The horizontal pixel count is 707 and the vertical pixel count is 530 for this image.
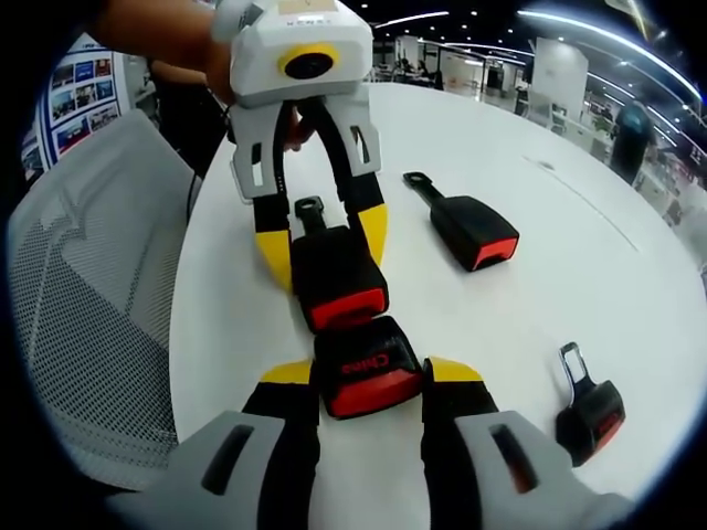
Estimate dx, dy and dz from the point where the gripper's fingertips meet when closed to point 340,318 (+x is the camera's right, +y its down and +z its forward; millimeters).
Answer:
(-15, -29, 4)

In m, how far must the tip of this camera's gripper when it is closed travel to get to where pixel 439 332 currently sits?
0.050

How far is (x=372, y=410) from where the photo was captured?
0.098 meters

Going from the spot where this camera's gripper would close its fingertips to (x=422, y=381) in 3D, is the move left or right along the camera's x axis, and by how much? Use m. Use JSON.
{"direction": "right", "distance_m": 0.027}

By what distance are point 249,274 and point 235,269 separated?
0.67 inches

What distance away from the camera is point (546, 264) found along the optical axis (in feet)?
0.551

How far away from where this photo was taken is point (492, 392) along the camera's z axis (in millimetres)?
107

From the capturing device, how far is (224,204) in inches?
10.39

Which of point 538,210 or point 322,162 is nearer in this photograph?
point 538,210

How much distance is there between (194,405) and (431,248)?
0.712ft

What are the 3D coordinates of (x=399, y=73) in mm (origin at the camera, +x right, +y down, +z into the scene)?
(785, -3820, 3586)

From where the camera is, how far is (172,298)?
16.7 cm

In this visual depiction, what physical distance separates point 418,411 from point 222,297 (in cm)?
16.4

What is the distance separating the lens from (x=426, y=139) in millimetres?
382

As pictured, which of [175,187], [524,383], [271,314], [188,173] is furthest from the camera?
[188,173]

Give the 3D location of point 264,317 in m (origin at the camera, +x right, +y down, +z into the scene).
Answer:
(-0.068, 0.040, 0.152)

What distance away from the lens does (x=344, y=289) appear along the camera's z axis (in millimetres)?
131

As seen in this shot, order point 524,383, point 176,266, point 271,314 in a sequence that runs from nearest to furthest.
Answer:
point 524,383, point 271,314, point 176,266

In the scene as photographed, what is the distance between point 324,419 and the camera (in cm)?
10.6

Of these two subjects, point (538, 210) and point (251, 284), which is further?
point (538, 210)

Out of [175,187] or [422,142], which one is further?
[422,142]

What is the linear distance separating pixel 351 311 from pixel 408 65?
5555 mm

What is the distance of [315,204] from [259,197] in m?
0.102

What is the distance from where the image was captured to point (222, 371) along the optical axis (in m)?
0.124

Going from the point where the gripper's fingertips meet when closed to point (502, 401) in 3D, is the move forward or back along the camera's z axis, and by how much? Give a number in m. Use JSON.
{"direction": "back", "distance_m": 0.024}

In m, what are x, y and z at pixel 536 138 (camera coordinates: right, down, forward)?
(0.523, -0.366, 0.478)

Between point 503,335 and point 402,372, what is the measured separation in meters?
0.082
